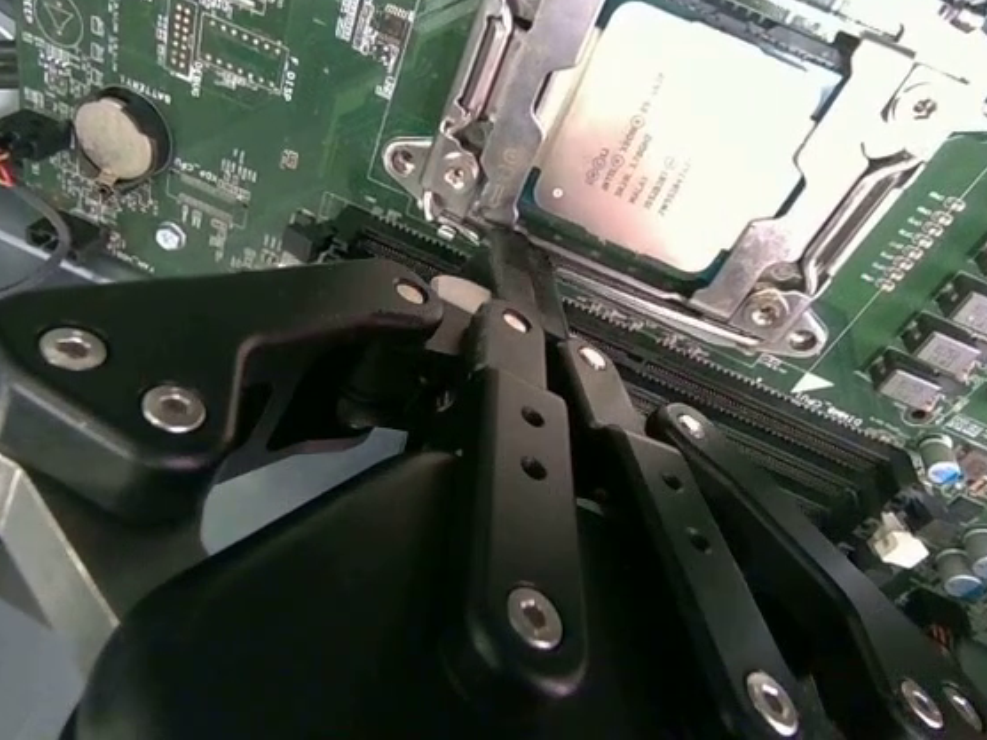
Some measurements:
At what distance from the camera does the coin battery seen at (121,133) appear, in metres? Roughly 0.162 metres.
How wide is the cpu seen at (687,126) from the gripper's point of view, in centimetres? I'd say 4.5 centimetres.
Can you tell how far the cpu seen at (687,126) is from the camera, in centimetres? 12.8 centimetres, roughly.
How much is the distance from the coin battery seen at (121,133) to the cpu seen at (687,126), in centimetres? My estimate is 12.5 centimetres.
